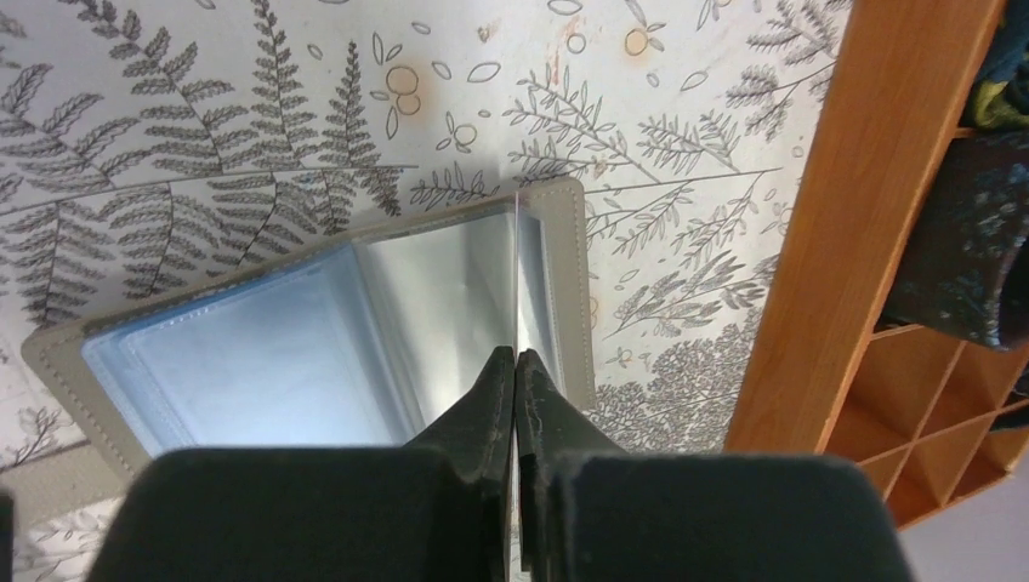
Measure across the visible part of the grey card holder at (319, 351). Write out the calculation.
Real size ≈ 16.2 cm
Edge pixels: (60, 401), (587, 290)
Size in pixels = √((587 - 60)² + (401 - 290)²) = 539 px
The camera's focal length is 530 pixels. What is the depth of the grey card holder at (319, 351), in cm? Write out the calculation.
Depth = focal length · real size / size in pixels = 530 · 16.2 / 539 = 15.9 cm
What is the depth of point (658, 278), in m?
0.220
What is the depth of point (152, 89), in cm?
12.5
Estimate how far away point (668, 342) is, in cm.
24.1
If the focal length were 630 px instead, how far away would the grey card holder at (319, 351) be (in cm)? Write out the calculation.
Depth = focal length · real size / size in pixels = 630 · 16.2 / 539 = 18.9 cm
